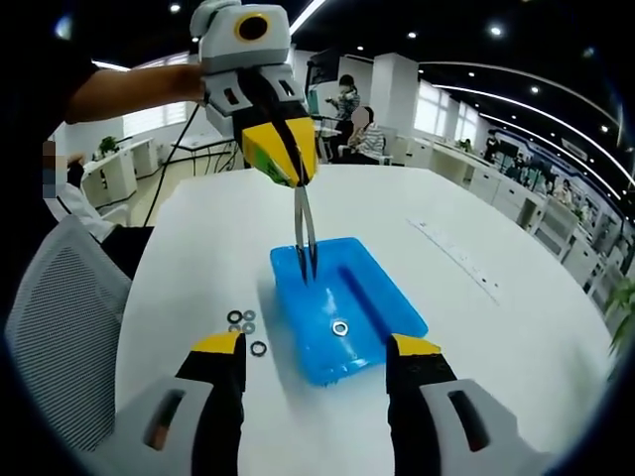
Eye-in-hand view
* **proximity winner the surface at (353, 284) vs the surface at (452, 125):** the surface at (353, 284)
* **the surface at (289, 199) depth value:** 49.8 centimeters
* **camera-to-surface at (172, 183) distance:** 250.9 centimeters
* **the surface at (353, 284) distance from the surface at (289, 199):** 29.4 centimeters
* **camera-to-surface at (472, 293) distance:** 28.1 centimeters
* **distance from camera to the surface at (485, 285):** 29.7 centimeters
* **Euclidean distance the surface at (485, 285) to the surface at (452, 125):** 621.0 centimeters
